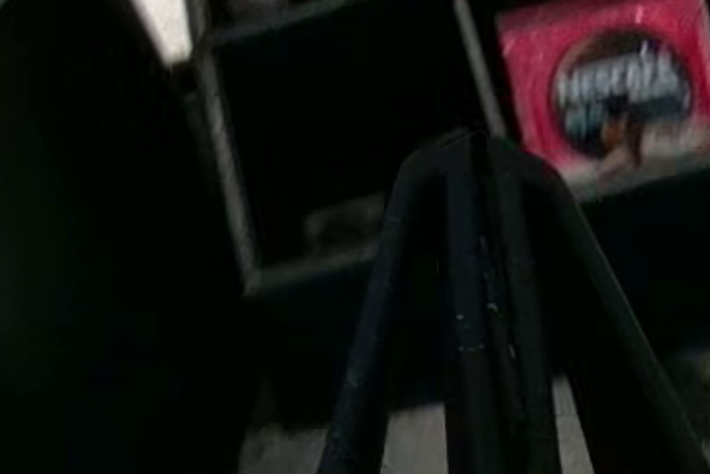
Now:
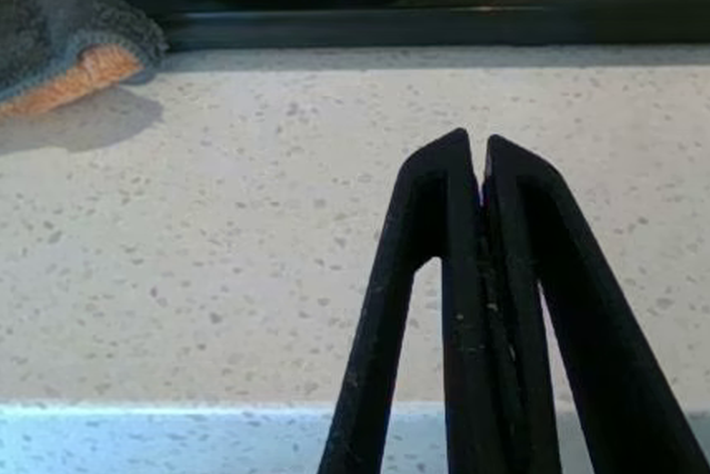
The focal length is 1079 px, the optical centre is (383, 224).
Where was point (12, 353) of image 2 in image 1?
out of view
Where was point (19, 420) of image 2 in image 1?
out of view
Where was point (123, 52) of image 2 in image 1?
out of view
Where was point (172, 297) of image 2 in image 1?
out of view
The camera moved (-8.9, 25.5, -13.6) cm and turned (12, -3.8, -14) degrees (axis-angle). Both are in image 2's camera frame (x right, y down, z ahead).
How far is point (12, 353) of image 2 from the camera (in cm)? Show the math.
In image 1: out of view, so can't triangulate
Depth by eye ~ 31.4 cm
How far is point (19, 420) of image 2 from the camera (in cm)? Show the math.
In image 1: out of view, so can't triangulate
Depth by eye ~ 30.3 cm
